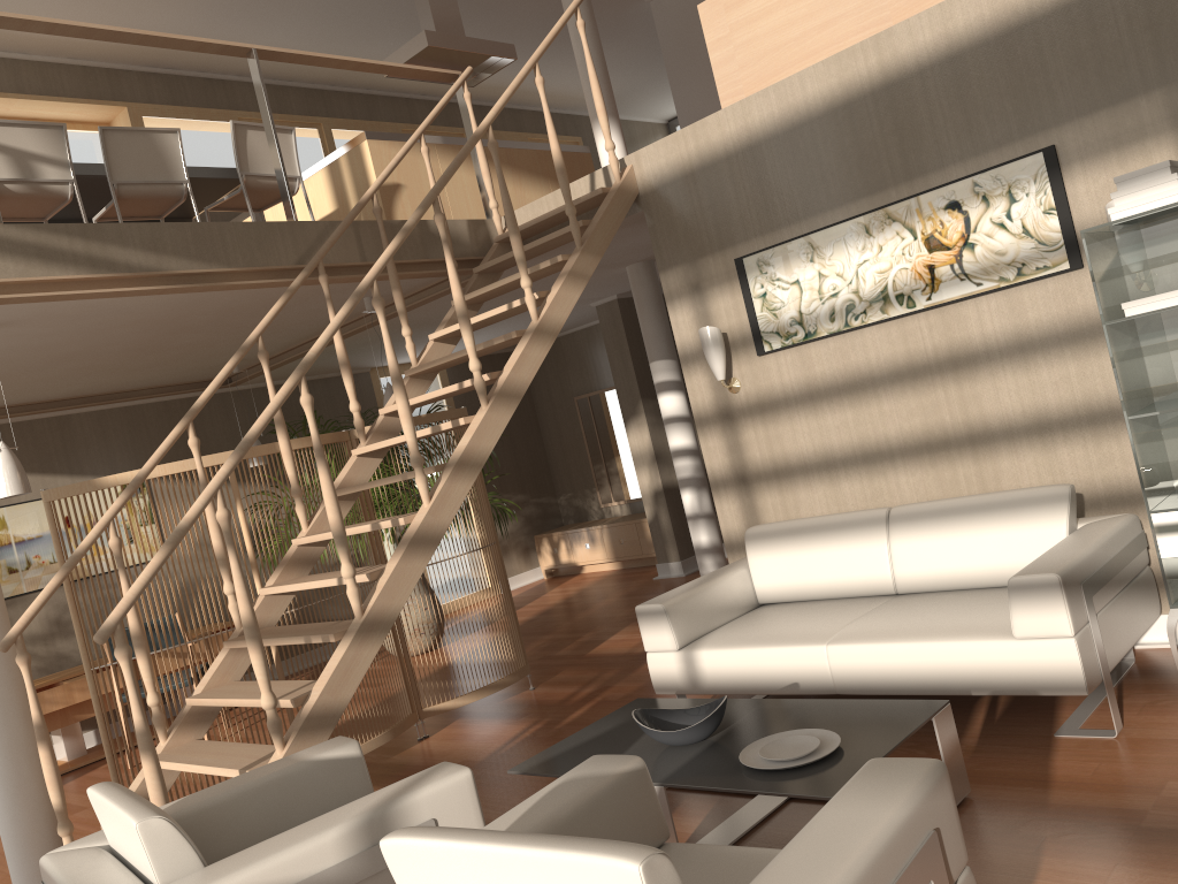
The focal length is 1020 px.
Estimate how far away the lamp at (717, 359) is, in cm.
507.8
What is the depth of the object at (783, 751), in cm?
292.9
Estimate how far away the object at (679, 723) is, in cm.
326.0
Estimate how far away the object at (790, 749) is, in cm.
292.9
